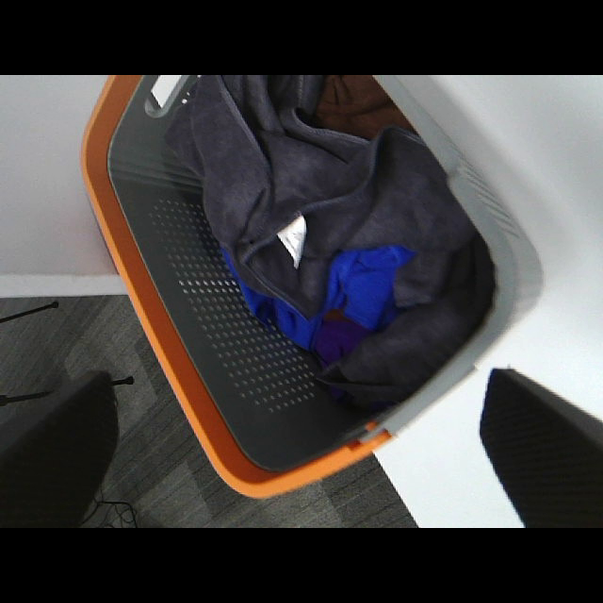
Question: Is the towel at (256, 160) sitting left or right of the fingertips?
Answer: Left, as far as I can tell.

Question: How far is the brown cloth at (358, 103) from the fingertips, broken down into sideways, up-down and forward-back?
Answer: Move 6.2 centimetres to the right, 7.2 centimetres up and 37.5 centimetres forward.

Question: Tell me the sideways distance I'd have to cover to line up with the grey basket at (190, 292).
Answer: Something like 10.1 centimetres to the left.

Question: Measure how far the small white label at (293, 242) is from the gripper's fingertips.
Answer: I estimate 25.8 centimetres.

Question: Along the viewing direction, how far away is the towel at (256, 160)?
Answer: Maybe 43.7 centimetres.

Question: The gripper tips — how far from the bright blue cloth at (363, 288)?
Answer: Roughly 29.8 centimetres.

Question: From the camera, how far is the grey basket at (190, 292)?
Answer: Roughly 44.9 centimetres.

